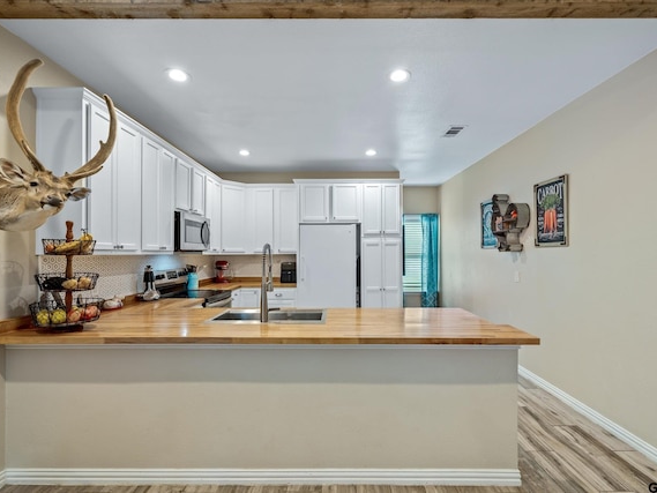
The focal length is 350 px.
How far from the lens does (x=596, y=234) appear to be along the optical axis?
8.69 feet

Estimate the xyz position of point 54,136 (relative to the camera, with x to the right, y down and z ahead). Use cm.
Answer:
(-173, -69, 222)

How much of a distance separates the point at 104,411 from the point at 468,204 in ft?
16.1

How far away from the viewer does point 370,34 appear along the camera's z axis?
6.60ft

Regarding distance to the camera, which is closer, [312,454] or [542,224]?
[312,454]

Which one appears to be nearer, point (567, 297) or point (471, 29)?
point (471, 29)

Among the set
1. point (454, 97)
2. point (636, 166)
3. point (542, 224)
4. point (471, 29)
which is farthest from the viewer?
point (542, 224)

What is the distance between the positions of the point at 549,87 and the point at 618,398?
2335mm

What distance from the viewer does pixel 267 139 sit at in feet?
12.6

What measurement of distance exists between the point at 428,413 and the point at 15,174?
2.48 meters

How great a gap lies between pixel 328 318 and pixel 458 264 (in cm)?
390

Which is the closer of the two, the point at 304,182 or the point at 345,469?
the point at 345,469

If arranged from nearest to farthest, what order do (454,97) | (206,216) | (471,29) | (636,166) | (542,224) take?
(471,29) → (636,166) → (454,97) → (542,224) → (206,216)

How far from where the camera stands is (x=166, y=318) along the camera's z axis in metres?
2.47

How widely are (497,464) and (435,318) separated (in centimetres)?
88

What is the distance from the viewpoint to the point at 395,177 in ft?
17.4

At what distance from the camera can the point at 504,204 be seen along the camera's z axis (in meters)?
3.89

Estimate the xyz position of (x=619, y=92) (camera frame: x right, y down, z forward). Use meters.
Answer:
(2.08, -1.09, 2.44)

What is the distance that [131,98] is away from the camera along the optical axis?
9.36ft

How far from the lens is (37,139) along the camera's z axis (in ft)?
7.28

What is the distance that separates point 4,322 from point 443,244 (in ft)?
19.5

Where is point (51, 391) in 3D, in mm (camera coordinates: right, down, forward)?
(-1579, 830, 2008)

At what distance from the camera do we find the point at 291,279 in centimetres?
522
